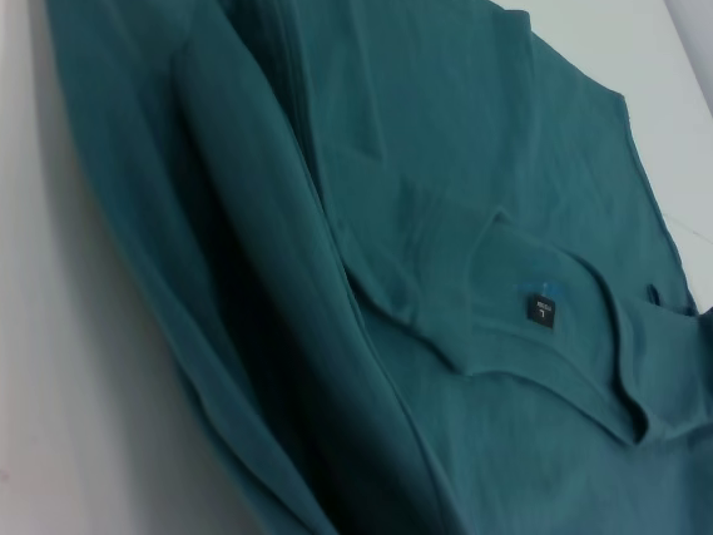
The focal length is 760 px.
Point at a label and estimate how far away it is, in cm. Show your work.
Pixel: (540, 307)
Endpoints: (541, 293), (541, 325)
Size in the image = 325 - 293 = 32 px
Physical size ~ 1.5 cm
Depth = focal length * physical size / size in the image = 760 * 1.5 / 32 = 35.6 cm
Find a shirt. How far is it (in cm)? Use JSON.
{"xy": [412, 184], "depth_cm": 33.3}
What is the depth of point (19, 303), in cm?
20.4
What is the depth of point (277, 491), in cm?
21.9
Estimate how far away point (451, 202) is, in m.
0.34
